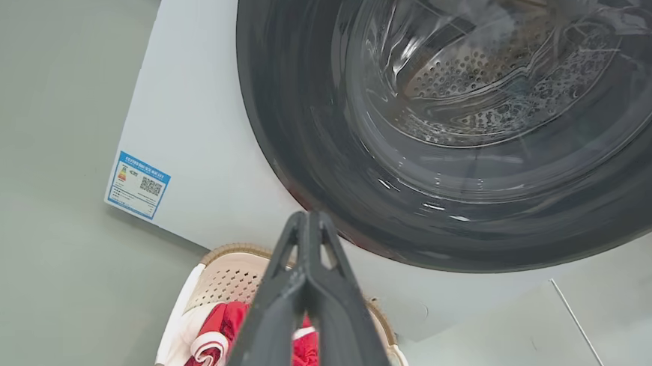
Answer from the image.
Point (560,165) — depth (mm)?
around 422 millimetres

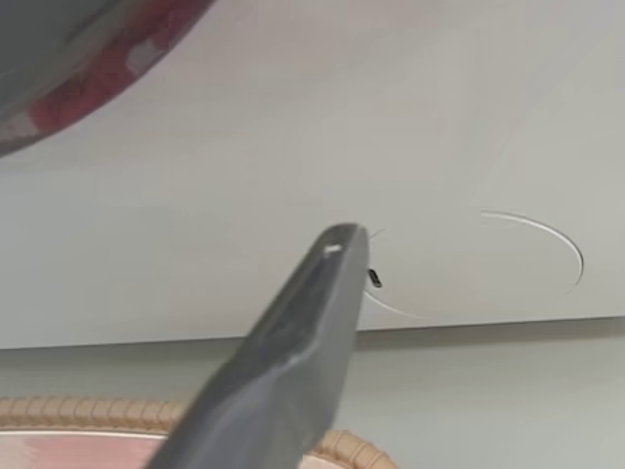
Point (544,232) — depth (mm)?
around 258 millimetres

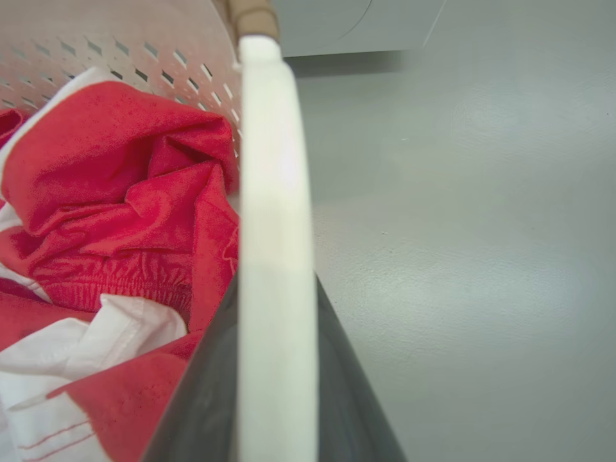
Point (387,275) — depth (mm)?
around 200 millimetres

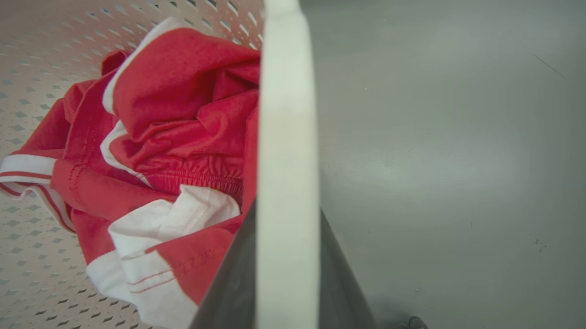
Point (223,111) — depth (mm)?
around 138 millimetres

